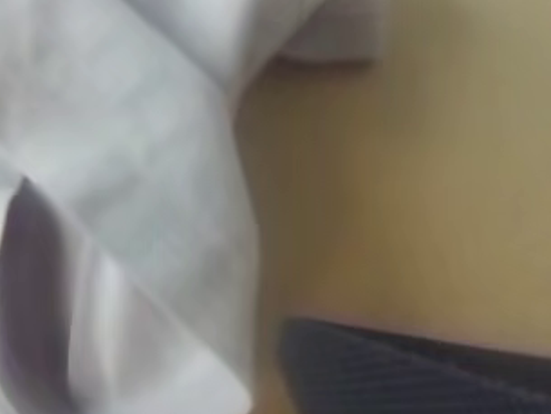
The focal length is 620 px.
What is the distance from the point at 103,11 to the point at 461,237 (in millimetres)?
163

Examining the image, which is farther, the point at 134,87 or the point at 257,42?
the point at 257,42

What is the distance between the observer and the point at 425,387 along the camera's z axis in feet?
0.243

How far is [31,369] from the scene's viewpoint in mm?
158

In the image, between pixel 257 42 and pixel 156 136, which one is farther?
pixel 257 42

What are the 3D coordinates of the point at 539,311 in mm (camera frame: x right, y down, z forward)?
(116, 44, 248)

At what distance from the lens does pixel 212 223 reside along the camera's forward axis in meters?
0.145

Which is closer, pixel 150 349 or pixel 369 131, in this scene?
pixel 150 349

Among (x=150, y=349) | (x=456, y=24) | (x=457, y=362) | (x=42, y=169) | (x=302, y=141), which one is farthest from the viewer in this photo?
(x=456, y=24)

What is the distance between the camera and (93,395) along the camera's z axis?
0.161m

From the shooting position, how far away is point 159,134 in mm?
144

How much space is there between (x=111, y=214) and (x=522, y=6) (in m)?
0.252

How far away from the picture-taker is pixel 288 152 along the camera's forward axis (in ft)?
0.740

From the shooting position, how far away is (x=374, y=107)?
0.799ft

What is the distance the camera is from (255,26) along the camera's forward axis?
178 millimetres

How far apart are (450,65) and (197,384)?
179 mm

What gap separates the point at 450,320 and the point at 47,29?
17.6 cm

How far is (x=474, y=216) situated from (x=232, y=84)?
126 millimetres

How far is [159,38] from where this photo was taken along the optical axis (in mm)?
152

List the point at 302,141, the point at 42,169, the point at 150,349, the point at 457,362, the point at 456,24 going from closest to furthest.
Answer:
the point at 457,362, the point at 42,169, the point at 150,349, the point at 302,141, the point at 456,24

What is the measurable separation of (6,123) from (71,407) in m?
0.081

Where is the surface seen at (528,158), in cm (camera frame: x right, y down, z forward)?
(11.7, -2.0, 26.6)

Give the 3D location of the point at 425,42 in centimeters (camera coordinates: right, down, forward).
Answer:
(6.9, -7.0, 26.2)
